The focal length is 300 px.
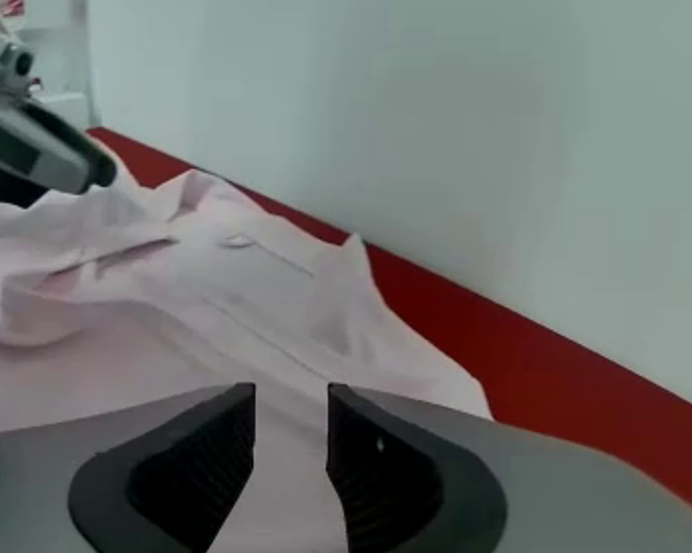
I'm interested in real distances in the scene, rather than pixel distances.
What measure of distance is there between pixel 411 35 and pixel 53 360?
0.330m

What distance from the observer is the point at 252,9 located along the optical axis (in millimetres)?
242

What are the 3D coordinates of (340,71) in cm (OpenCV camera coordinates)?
(0.1, -18.3, 23.7)

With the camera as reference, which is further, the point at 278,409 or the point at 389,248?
the point at 389,248

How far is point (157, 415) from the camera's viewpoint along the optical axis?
0.245 ft

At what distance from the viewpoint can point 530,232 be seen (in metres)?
0.223

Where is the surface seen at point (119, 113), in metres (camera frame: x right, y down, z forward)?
(-0.484, -0.352, 0.484)

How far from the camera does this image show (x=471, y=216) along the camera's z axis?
242 millimetres

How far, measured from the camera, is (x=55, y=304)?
5.75 inches

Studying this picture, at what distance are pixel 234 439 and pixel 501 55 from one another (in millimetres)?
268

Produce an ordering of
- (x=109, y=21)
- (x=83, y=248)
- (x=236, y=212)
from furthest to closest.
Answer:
(x=109, y=21), (x=236, y=212), (x=83, y=248)

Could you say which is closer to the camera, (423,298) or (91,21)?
(423,298)

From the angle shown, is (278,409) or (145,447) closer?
(145,447)

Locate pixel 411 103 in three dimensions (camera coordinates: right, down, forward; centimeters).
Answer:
(5.7, -13.7, 22.4)

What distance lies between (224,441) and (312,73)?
0.297m

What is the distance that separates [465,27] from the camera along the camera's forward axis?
17.6 centimetres

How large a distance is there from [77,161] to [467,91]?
27.6 centimetres

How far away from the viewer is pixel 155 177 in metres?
0.352

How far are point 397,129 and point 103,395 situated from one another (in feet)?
0.906

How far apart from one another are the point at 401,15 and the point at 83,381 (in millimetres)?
328

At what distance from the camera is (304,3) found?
217mm

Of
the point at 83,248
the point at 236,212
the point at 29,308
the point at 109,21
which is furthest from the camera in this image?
the point at 109,21

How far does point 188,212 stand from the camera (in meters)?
0.278
